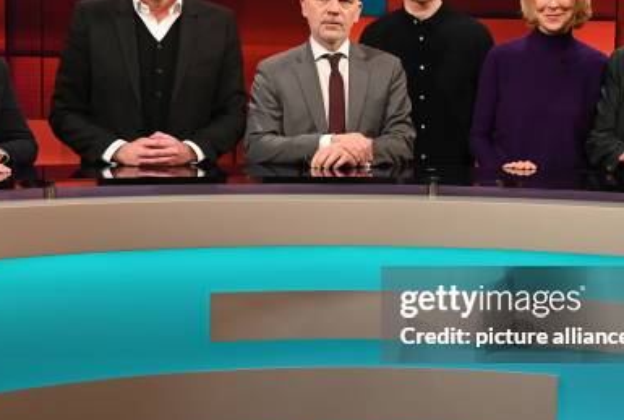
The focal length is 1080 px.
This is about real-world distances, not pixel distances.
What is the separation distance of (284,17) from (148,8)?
61.9 inches

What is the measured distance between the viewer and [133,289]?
1.87 m

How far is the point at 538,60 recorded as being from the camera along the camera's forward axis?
291cm

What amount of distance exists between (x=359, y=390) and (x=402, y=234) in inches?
11.9

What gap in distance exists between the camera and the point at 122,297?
1.86 meters

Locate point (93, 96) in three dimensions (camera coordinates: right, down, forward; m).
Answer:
(-0.60, -0.31, 2.92)

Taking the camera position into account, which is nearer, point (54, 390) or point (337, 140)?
point (54, 390)

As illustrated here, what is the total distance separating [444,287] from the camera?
5.88 ft

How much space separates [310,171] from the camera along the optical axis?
7.53ft

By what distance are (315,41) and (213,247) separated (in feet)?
3.45

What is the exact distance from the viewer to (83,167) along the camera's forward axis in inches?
90.1

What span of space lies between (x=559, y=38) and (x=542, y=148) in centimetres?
30

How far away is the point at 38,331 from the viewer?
1822mm

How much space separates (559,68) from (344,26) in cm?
62

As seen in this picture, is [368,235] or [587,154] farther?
[587,154]

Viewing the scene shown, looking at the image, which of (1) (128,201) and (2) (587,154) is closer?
(1) (128,201)

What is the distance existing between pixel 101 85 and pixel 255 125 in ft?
1.53

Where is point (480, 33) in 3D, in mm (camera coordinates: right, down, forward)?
(513, -538, 3286)

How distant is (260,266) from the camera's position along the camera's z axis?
6.24 ft

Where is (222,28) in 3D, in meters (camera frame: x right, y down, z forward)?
(-0.25, -0.50, 2.97)

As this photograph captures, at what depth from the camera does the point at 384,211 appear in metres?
1.88
